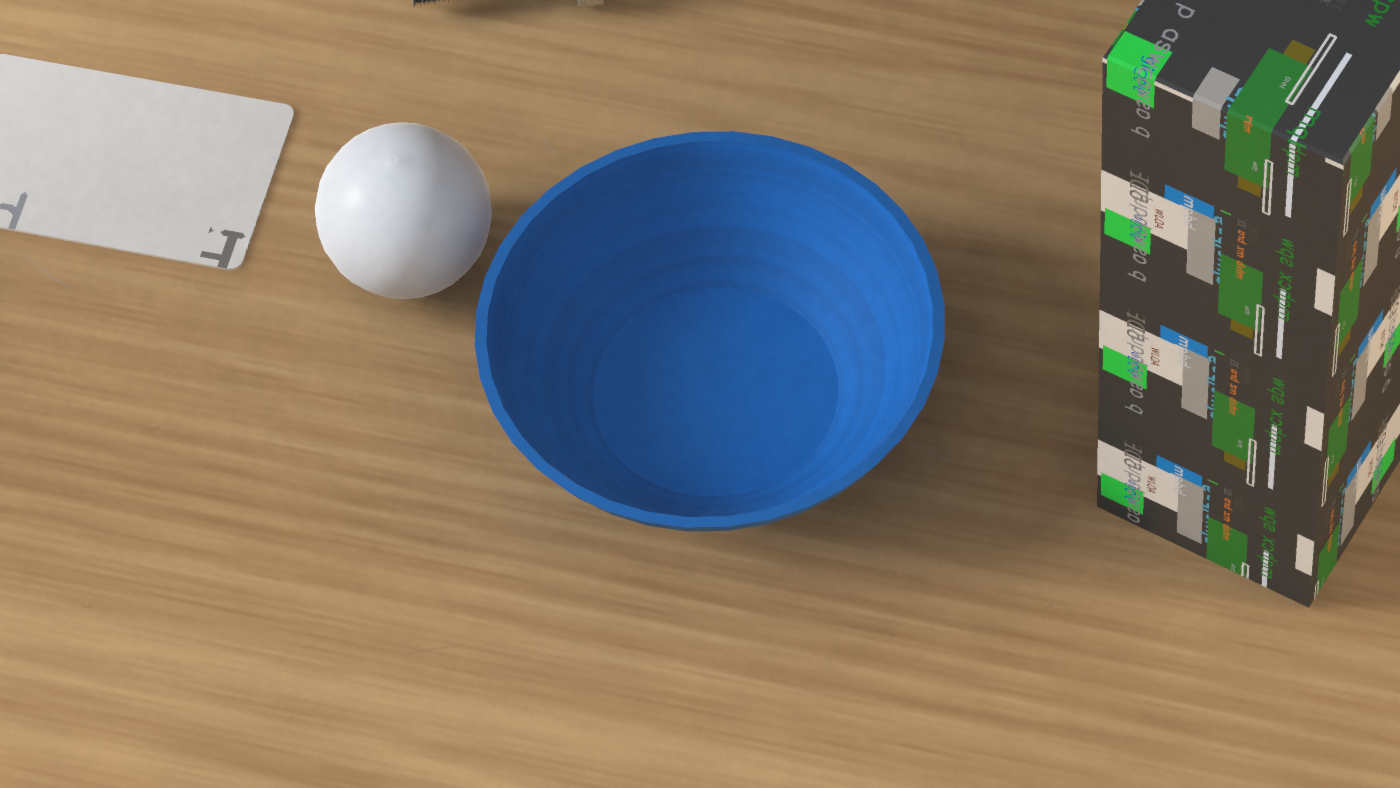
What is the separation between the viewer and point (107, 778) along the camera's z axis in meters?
1.370

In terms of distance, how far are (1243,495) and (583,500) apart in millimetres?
164

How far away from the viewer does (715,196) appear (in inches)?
56.18

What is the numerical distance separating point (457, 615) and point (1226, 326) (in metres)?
0.221

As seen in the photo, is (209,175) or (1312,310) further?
(209,175)

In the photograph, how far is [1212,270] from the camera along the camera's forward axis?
127.4cm

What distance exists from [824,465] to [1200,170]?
7.31 inches

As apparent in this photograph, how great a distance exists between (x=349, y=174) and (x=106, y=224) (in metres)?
0.083

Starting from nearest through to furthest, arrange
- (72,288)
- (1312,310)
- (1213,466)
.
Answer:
(1312,310) → (1213,466) → (72,288)

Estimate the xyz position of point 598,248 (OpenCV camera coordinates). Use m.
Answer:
(-0.026, -0.038, 1.424)

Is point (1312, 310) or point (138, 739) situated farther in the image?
point (138, 739)

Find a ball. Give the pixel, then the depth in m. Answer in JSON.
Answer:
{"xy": [403, 210], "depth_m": 1.405}

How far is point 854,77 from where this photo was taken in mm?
1470

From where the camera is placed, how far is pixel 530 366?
4.612 ft

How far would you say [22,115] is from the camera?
4.848 feet

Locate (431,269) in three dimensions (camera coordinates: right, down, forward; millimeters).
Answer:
(-69, -32, 1413)

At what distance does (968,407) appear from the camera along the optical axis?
1.413 m

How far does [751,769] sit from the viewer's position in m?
1.361
